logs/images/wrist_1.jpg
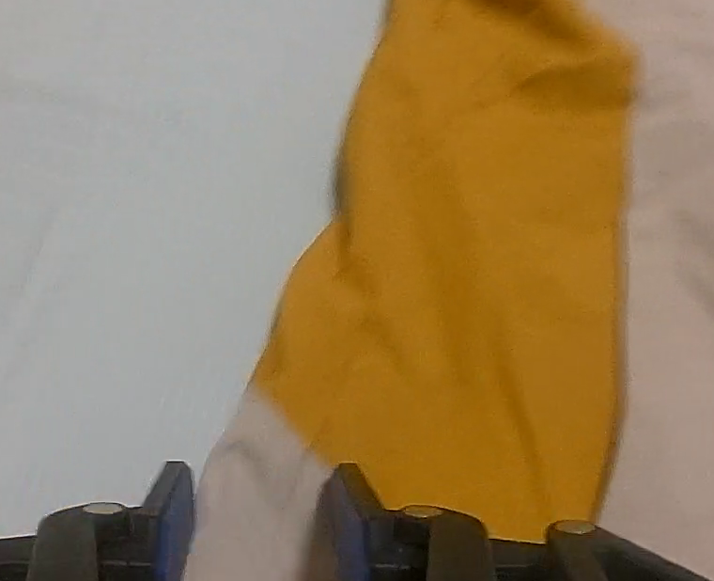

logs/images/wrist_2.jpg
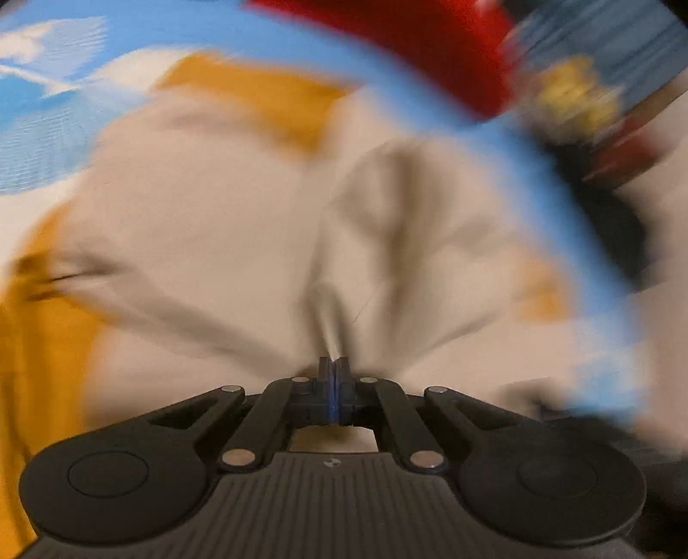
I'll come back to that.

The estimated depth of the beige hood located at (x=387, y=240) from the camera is 20.6 cm.
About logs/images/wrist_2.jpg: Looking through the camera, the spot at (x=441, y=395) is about 9.1 cm away.
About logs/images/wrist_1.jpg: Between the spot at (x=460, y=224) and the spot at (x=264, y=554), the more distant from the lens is the spot at (x=460, y=224).
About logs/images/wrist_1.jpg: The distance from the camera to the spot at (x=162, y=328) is 17.9 cm.
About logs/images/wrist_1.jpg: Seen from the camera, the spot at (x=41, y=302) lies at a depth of 17.5 cm.
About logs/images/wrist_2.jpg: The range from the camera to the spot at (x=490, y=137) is 51.1 cm.
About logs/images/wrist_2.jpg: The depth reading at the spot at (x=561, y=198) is 59.0 cm.
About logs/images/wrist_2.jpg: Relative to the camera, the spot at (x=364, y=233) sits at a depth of 20.2 cm.
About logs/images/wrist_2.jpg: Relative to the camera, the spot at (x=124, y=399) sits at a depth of 12.7 cm.
